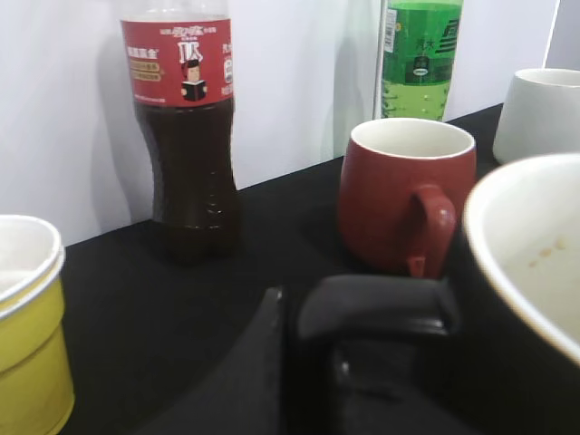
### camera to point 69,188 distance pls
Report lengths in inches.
12.8 in.

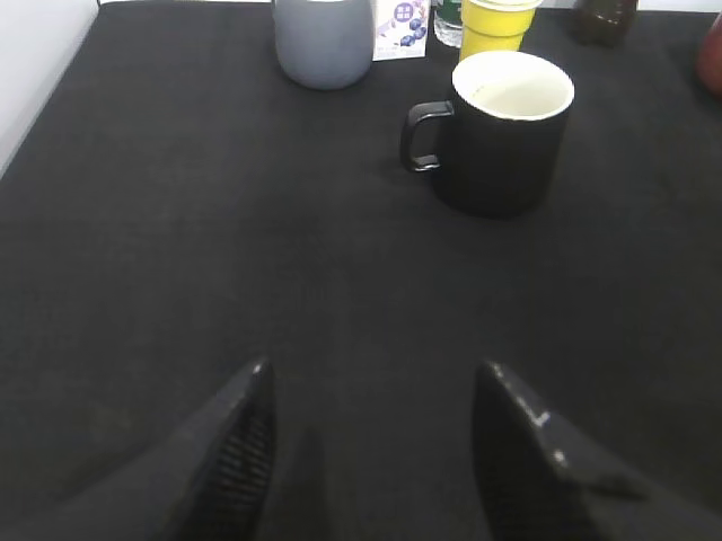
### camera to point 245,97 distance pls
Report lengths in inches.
19.6 in.

